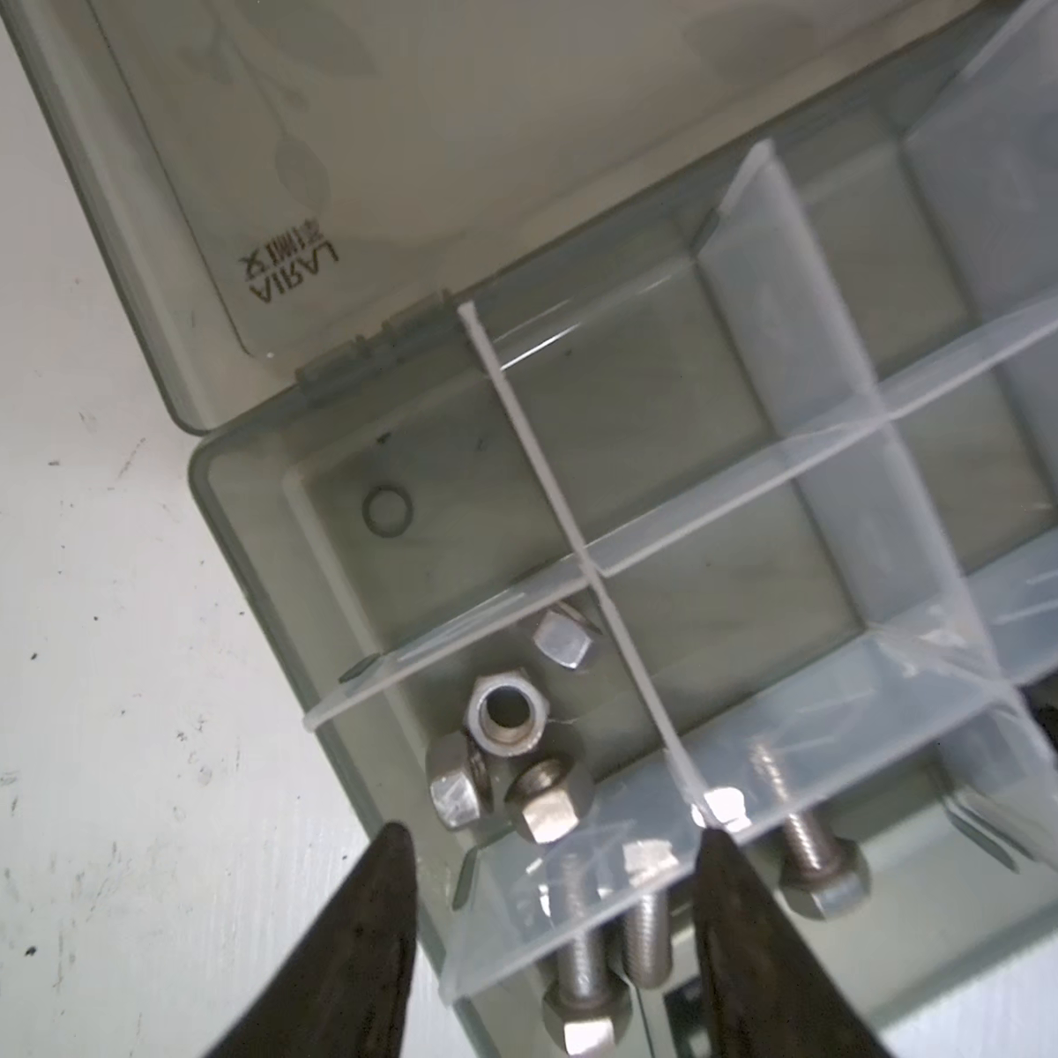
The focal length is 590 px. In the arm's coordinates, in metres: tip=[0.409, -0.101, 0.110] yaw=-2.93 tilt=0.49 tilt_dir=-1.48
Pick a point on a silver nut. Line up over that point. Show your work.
Silver nut: at (550, 799)
Spot straight below the gripper: (541, 716)
Gap right in the picture ~ 0.002 m
Gap up in the picture ~ -0.019 m
Picture right, in the arm's axes = (cos(yaw), sin(yaw)) = (cos(-2.93), sin(-2.93)) = (-0.978, -0.210)
Picture up, in the arm's axes = (-sin(yaw), cos(yaw)) = (0.210, -0.978)
Move = gap right * picture right + gap up * picture up = 0.002 * (-0.978, -0.210) + (-0.019) * (0.210, -0.978) = (-0.006, 0.018) m
Goal = tip + move = (0.409, -0.101) + (-0.006, 0.018) = (0.403, -0.083) m
Length of the move = sqrt((-0.006)**2 + 0.018**2) = 0.019 m
Lined up already (within 0.02 m)? 0.019 < 0.02, so yes
